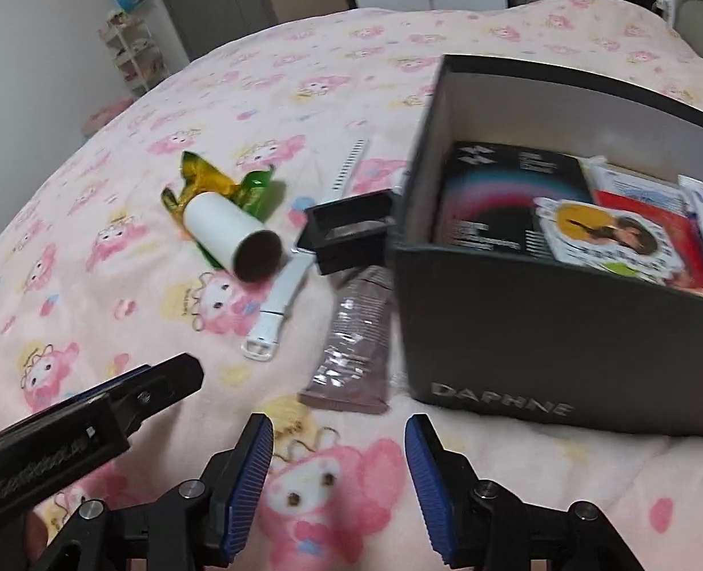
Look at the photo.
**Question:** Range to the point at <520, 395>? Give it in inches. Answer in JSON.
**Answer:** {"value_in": 5.5}

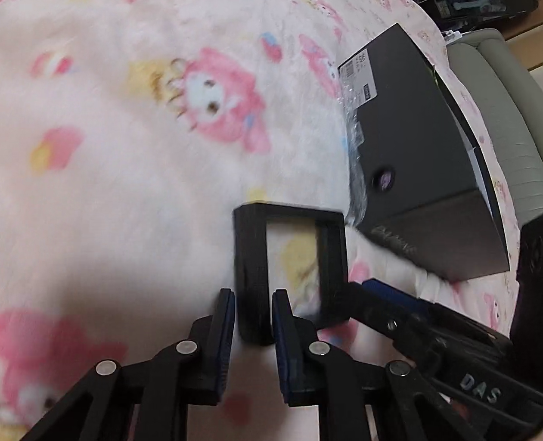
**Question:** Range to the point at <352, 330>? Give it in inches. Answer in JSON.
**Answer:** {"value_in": 6.7}

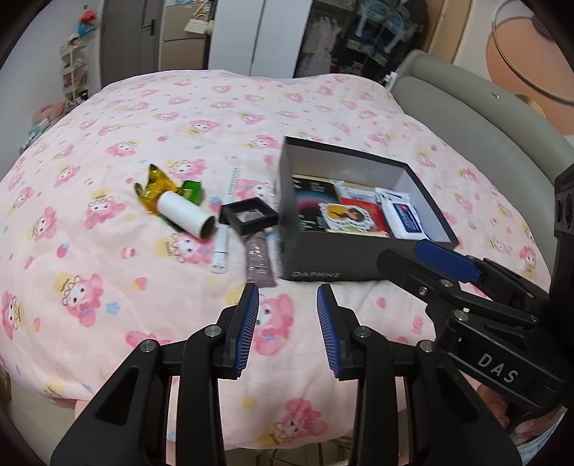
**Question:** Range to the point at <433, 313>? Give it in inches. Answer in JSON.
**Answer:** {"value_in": 3.4}

